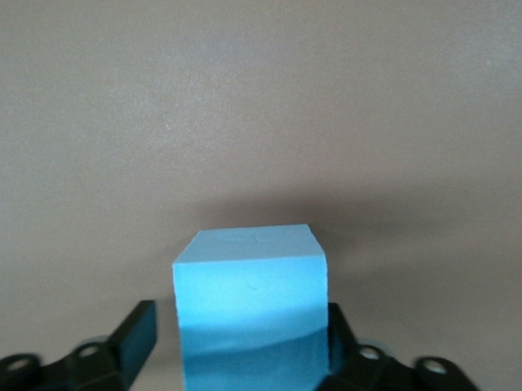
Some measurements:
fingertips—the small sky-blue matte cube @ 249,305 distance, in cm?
4.5cm
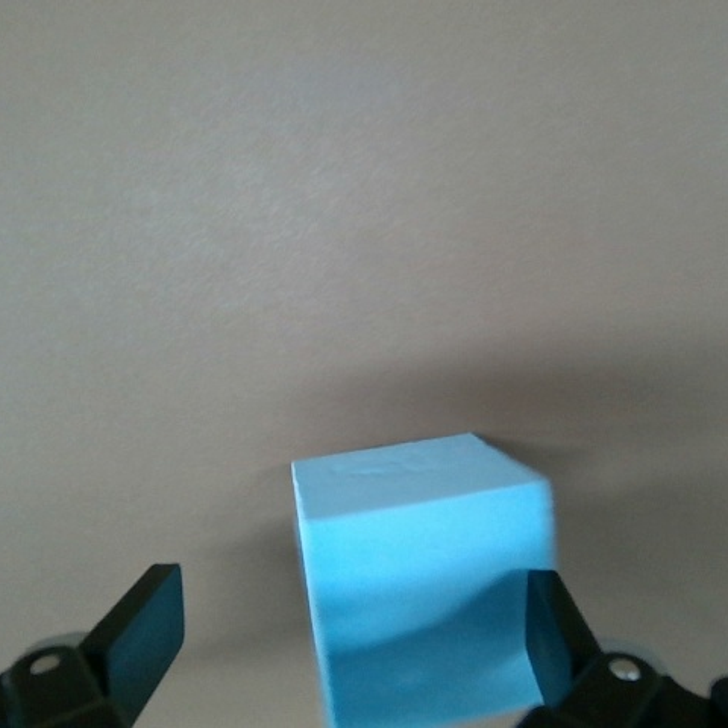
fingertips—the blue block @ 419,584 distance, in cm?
2.9cm
